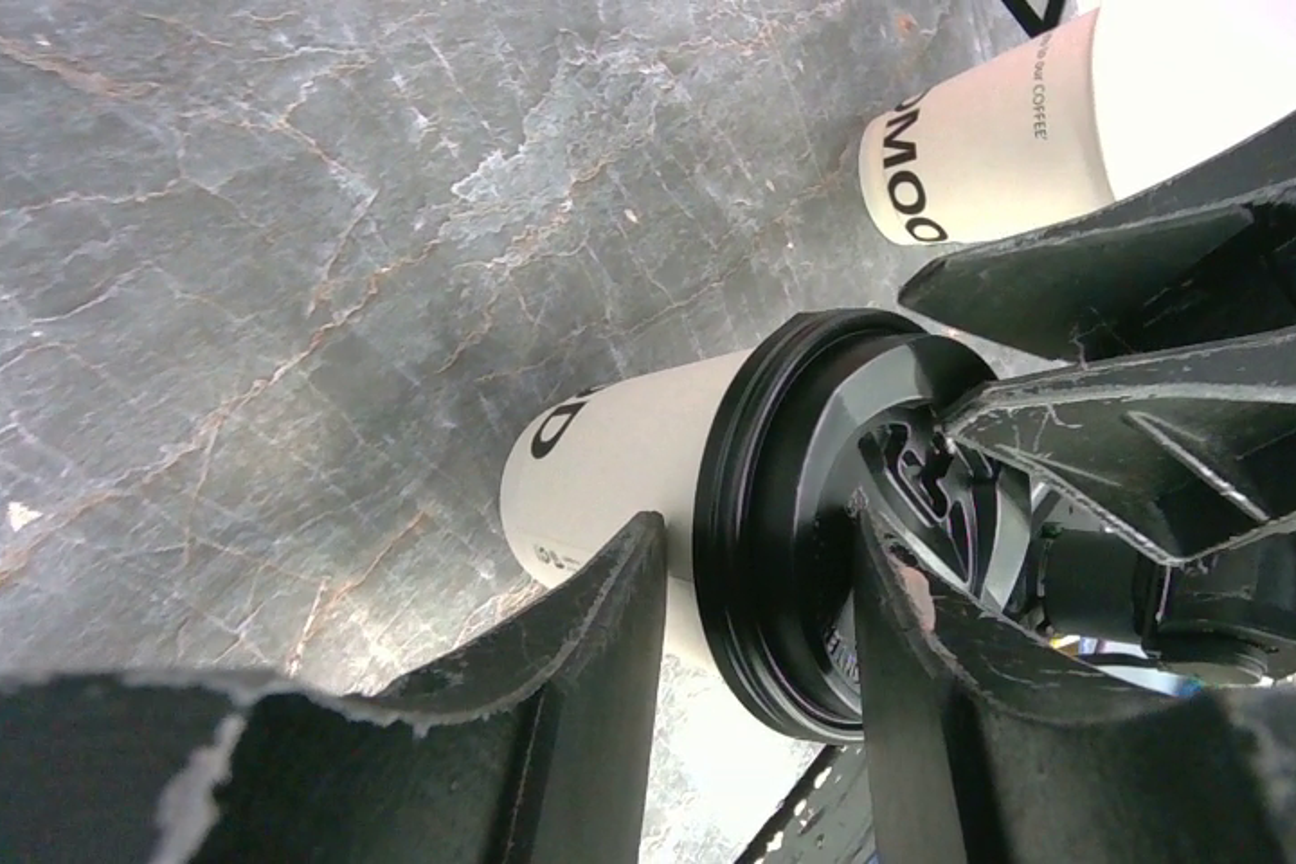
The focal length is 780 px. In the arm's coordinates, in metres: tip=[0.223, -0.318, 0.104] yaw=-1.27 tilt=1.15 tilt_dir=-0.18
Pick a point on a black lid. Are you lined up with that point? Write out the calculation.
Black lid: at (825, 432)
Where the gripper would land if it went straight down: (509, 517)
Gap right in the image ≈ -0.004 m
Gap up in the image ≈ 0.017 m
Image right, in the arm's axes = (cos(yaw), sin(yaw)) = (cos(-1.27), sin(-1.27)) = (0.296, -0.955)
Image up, in the arm's axes = (-sin(yaw), cos(yaw)) = (0.955, 0.296)
Move = gap right × image right + gap up × image up = -0.004 × (0.296, -0.955) + 0.017 × (0.955, 0.296) = (0.015, 0.009) m
New position = tip + move = (0.223, -0.318) + (0.015, 0.009) = (0.238, -0.309) m
Length of the move = √(0.015² + 0.009²) = 0.017 m
Lined up (within 0.02 m)? 0.017 < 0.02, so yes
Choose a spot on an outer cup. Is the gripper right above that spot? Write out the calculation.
Outer cup: at (980, 157)
Where the gripper would land if it went straight down: (509, 517)
Gap right in the image ≈ 0.167 m
Gap up in the image ≈ 0.136 m
Image right, in the arm's axes = (cos(yaw), sin(yaw)) = (cos(-1.27), sin(-1.27)) = (0.296, -0.955)
Image up, in the arm's axes = (-sin(yaw), cos(yaw)) = (0.955, 0.296)
Move = gap right × image right + gap up × image up = 0.167 × (0.296, -0.955) + 0.136 × (0.955, 0.296) = (0.179, -0.119) m
New position = tip + move = (0.223, -0.318) + (0.179, -0.119) = (0.402, -0.437) m
Length of the move = √(0.179² + (-0.119)²) = 0.215 m
Lined up (within 0.02 m)? 0.215 ≥ 0.02, so no
